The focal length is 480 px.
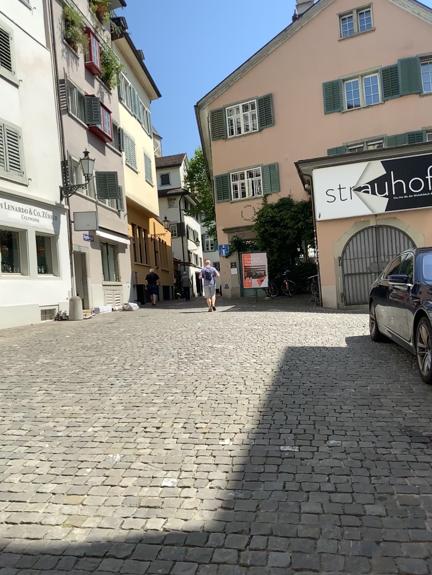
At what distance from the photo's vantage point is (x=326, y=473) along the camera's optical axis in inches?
111

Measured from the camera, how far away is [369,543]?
2.15 m

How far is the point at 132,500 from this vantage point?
8.57 ft

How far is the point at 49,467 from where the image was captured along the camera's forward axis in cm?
316

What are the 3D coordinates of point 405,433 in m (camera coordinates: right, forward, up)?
(1.34, 3.41, -1.05)

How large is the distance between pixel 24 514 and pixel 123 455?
2.60 ft

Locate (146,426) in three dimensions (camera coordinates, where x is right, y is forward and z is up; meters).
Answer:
(-0.56, 3.81, -1.12)

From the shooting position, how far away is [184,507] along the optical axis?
252 cm

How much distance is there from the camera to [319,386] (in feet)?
15.6

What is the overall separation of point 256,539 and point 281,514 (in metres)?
0.24

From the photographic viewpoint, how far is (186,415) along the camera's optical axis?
160 inches

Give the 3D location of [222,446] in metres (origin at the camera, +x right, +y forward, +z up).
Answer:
(0.04, 3.31, -1.11)

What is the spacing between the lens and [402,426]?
11.6 ft

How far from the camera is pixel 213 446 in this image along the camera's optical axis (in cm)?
332
